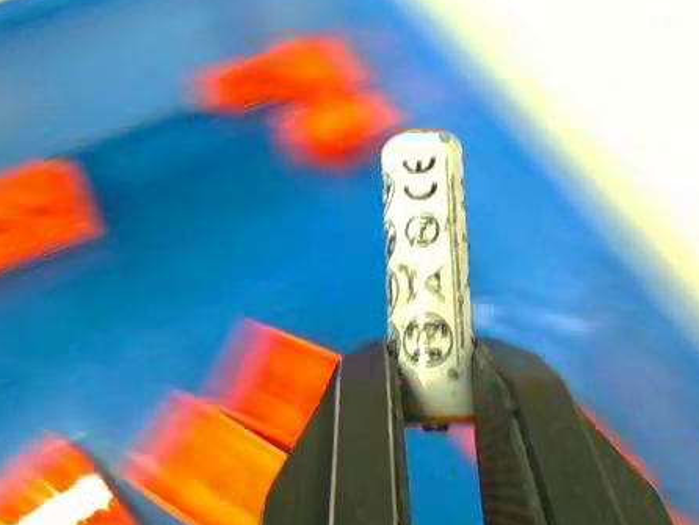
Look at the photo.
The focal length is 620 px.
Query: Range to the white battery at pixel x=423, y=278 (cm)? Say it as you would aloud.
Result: ten centimetres
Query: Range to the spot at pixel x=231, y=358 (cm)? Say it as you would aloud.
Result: nineteen centimetres
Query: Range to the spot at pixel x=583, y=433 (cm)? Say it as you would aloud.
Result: seven centimetres
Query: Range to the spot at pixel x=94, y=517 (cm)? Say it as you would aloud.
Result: seventeen centimetres
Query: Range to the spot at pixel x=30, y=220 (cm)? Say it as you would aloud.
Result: twenty-two centimetres
